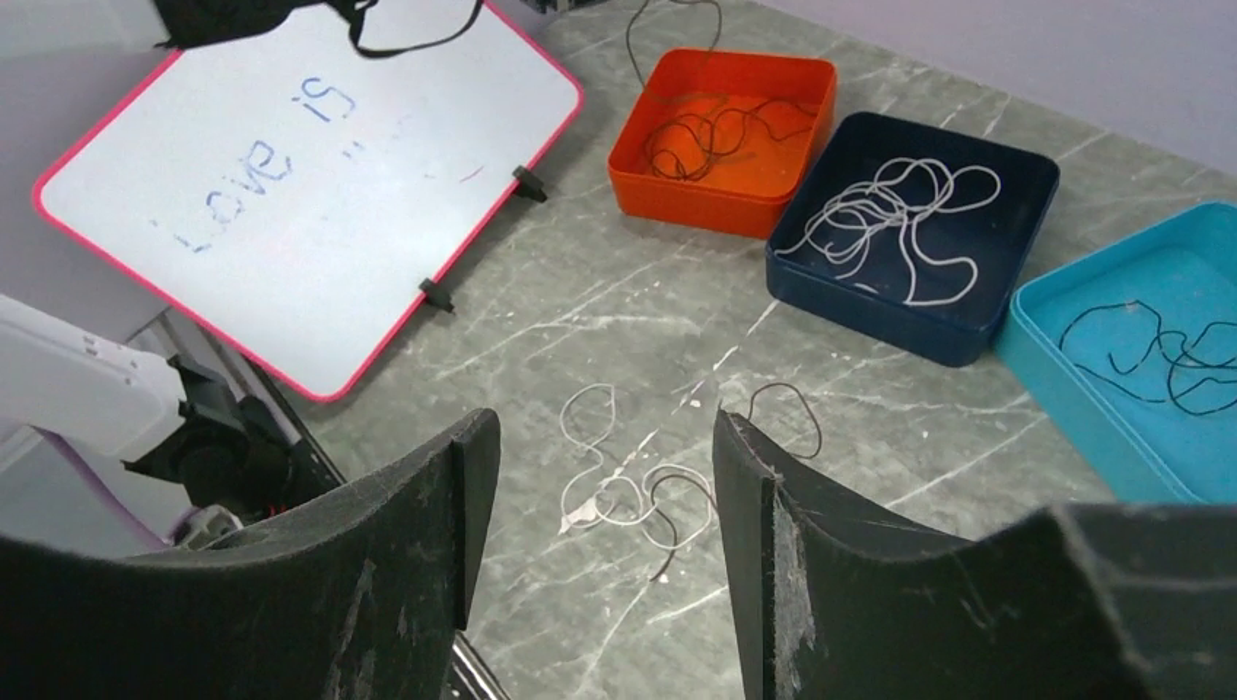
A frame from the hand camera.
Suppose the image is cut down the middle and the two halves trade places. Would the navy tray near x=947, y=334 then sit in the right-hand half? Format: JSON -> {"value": "no"}
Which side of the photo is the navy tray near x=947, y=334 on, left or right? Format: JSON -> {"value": "right"}
